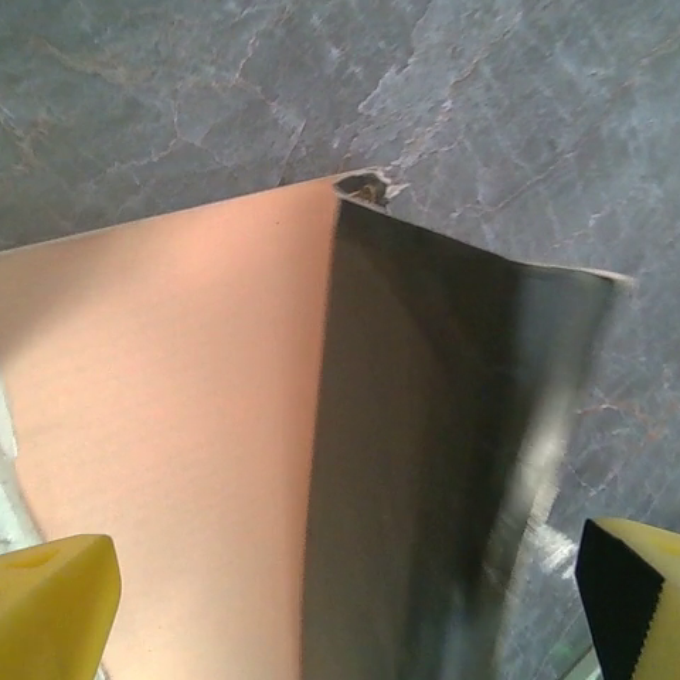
Prompt: What's the left-right separation from the fingertips to the orange book at 148,425, in cm?
Response: 6.0 cm to the left.

Prompt: What depth would a depth sensor at the camera report for the orange book at 148,425, in cm?
Response: 16.7 cm.

